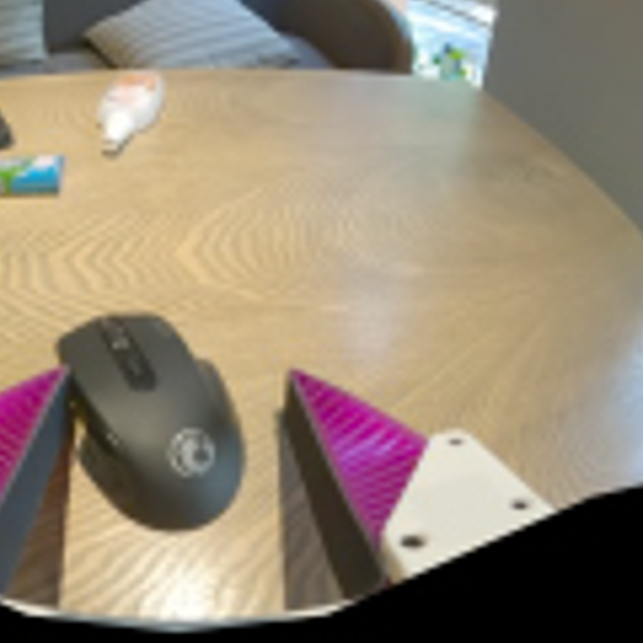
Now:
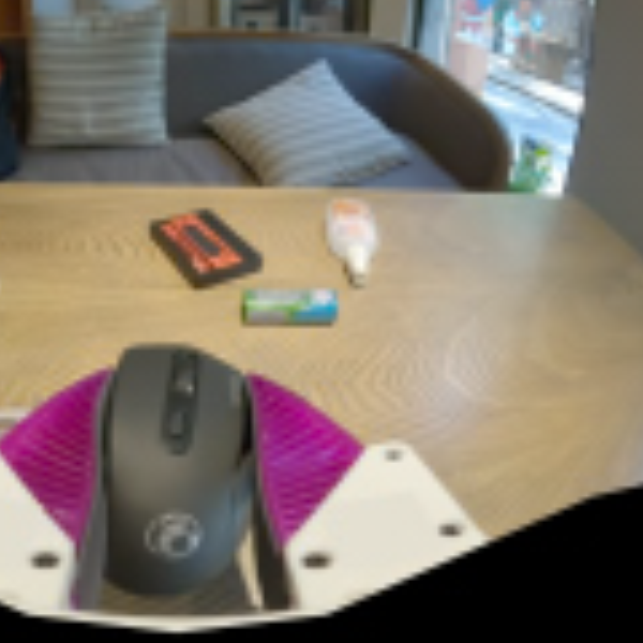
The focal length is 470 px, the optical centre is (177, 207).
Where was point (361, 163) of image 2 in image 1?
[238, 62]
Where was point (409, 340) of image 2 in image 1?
[147, 210]
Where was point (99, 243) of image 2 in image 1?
out of view
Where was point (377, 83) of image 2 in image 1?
out of view
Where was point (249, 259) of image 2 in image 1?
out of view
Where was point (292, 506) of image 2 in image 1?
on the gripper
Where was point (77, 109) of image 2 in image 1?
out of view
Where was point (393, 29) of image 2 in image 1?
out of view
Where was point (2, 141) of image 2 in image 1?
out of view
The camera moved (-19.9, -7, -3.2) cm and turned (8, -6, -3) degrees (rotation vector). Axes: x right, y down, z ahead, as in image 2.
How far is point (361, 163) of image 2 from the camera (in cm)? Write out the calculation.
Match in image 1: (238, 62)
Lens distortion: too large to triangulate
Estimated depth: about 117.9 cm
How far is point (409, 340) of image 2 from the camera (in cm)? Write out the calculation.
Match in image 1: (147, 210)
Lens distortion: too large to triangulate
Estimated depth: about 37.9 cm
